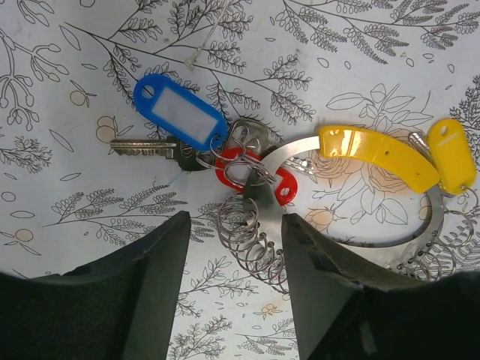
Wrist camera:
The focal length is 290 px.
**Between the curved yellow strip and the red tag seen at (285, 184), which sits closer to the robot's fingertips?
1. the curved yellow strip
2. the red tag**
2

**Across the image, toward the curved yellow strip, which way does the yellow tag seen at (452, 154) need to go? Left or right?
1. left
2. right**
1

**From the camera's view, to reach the blue-tagged key, which way must the red tag seen at (285, 184) travel horizontally?
1. left
2. right**
1

**Vertical direction only, in the image: which way is the blue-tagged key from the red tag seen at (285, 184), up or down?
1. up
2. down**
1

